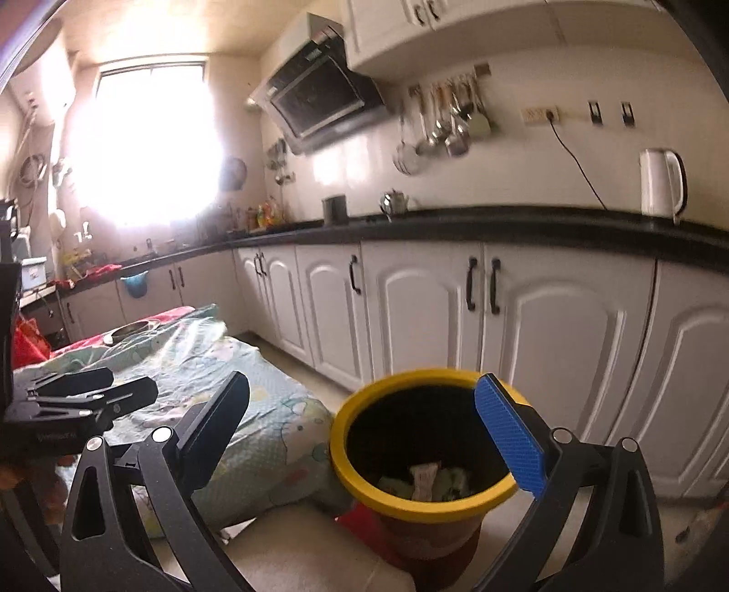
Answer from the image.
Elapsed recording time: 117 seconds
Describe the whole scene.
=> This is a kitchen with pale cabinets under a dark countertop, and utensils hanging on the wall. A bright window lights the room from the far left, and a table with a patterned cloth stands on the left. Dark gripper jaws frame a round open container in the foreground.
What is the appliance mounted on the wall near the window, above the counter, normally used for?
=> It is a range hood, used to draw away smoke, steam and smells from cooking.
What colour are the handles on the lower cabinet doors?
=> The handles are black.
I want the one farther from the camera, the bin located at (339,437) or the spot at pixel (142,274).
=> Looking at the bin located at (339,437) and the spot at pixel (142,274), the one further back is the spot at pixel (142,274).
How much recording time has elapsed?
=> 117 seconds
